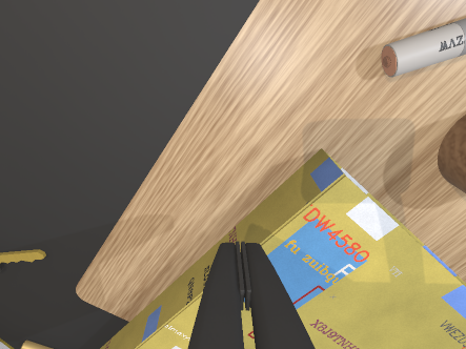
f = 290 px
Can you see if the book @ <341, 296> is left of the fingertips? No.
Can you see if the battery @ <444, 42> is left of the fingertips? No.
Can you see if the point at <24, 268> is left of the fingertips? Yes.
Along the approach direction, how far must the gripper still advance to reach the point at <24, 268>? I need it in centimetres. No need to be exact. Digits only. 5
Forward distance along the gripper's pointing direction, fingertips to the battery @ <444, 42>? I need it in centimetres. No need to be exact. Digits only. 3
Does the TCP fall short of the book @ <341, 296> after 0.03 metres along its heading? No.
